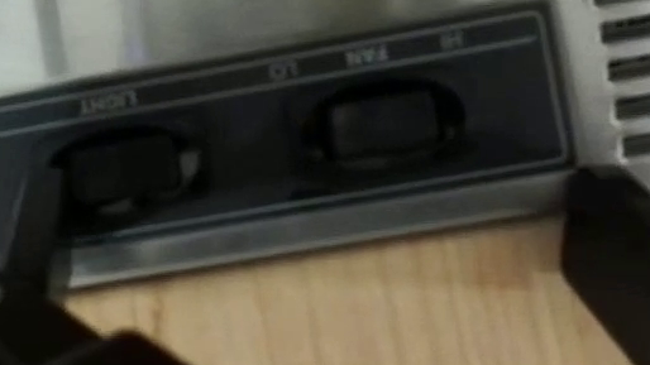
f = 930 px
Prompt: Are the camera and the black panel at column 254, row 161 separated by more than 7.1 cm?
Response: yes

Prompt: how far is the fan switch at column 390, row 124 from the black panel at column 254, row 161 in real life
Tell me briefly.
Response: The distance is about 2.4 cm.

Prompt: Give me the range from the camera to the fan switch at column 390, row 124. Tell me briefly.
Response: Somewhere near 16.2 cm.

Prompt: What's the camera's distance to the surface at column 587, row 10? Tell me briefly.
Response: 16.8 cm.

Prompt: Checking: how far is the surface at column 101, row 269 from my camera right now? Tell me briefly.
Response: 16.5 cm or so.

